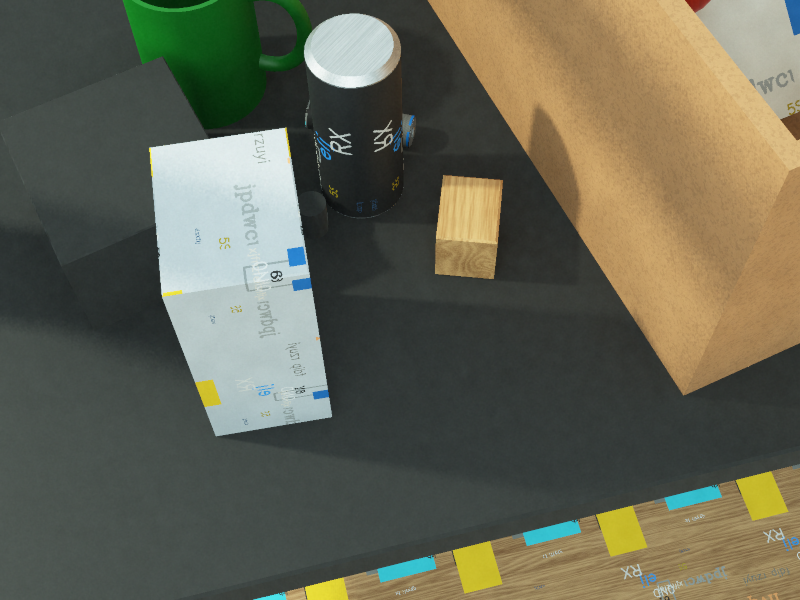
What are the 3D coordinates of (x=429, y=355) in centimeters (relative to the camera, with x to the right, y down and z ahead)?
(1.7, 3.3, 68.5)

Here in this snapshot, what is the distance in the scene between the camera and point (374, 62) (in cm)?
62.3

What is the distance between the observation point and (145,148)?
2.191 feet

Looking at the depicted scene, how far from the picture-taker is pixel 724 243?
1.819 ft

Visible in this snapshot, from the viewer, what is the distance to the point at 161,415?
0.668 meters

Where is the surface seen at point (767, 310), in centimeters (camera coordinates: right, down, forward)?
(19.4, 0.6, 61.2)

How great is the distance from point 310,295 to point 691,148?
0.634ft

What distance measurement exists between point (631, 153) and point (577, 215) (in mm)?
108

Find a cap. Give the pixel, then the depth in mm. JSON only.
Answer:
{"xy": [313, 214], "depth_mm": 705}

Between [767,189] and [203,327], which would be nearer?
[767,189]

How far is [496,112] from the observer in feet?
2.541

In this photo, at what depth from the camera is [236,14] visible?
70.1 cm

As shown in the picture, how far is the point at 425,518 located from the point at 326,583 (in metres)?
0.677

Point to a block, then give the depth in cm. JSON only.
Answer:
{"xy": [468, 226], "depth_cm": 67.9}

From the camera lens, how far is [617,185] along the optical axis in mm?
644

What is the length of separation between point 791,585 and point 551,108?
79.5cm

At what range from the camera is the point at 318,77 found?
62.3 cm

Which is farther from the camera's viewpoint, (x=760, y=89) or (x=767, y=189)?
(x=760, y=89)
